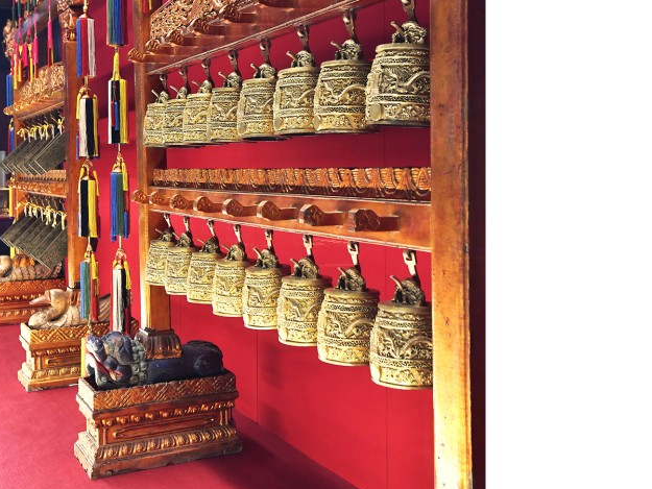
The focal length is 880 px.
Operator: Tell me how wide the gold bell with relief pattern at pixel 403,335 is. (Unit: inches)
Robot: Best guess: 6.0 in.
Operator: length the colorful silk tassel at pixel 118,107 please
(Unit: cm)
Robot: I make the colorful silk tassel at pixel 118,107 about 43.5 cm.
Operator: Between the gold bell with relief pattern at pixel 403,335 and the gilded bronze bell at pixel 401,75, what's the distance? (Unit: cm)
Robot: Around 65.7 cm, point to point.
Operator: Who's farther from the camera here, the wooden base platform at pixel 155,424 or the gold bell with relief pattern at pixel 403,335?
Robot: The wooden base platform is the more distant one.
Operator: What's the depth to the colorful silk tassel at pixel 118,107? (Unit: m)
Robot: 4.037 m, roughly.
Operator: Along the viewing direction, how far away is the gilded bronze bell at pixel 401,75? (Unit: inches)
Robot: The depth is 87.0 in.
